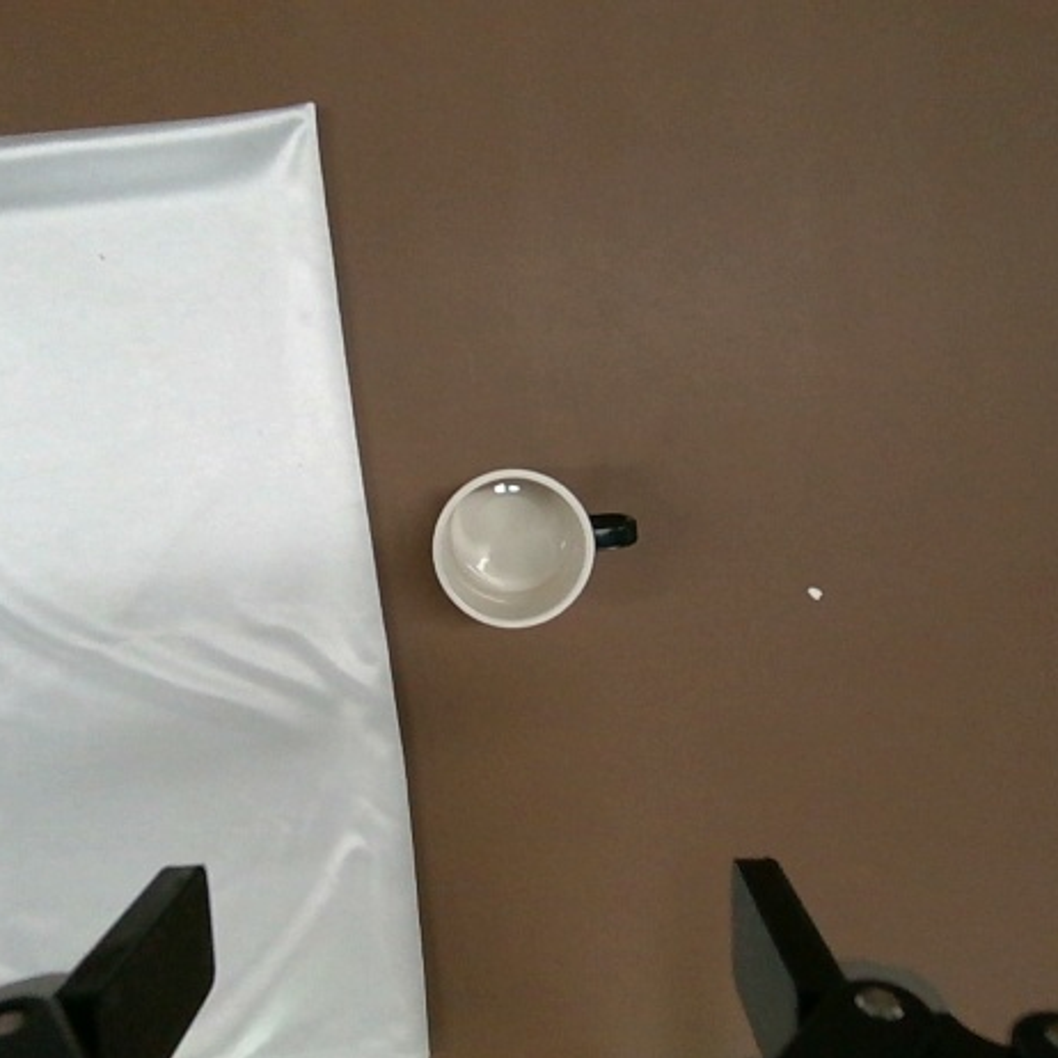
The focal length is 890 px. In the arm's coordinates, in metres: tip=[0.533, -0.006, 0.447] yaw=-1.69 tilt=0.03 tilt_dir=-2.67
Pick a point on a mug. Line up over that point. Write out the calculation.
Mug: at (516, 548)
Where the gripper would land: (499, 550)
Offset right in the picture ~ 0.011 m
Offset up in the picture ~ 0.000 m
Picture right, in the arm's axes = (cos(yaw), sin(yaw)) = (cos(-1.69), sin(-1.69)) = (-0.119, -0.993)
Picture up, in the arm's axes = (-sin(yaw), cos(yaw)) = (0.993, -0.119)
Move = offset right * picture right + offset up * picture up = 0.011 * (-0.119, -0.993) + 0.000 * (0.993, -0.119) = (-0.001, -0.011) m
Target = tip + move = (0.533, -0.006) + (-0.001, -0.011) = (0.532, -0.017) m
Length of the move = sqrt((-0.001)**2 + (-0.011)**2) = 0.011 m
Already lined up (within 0.02 m)? 0.011 < 0.02, so yes
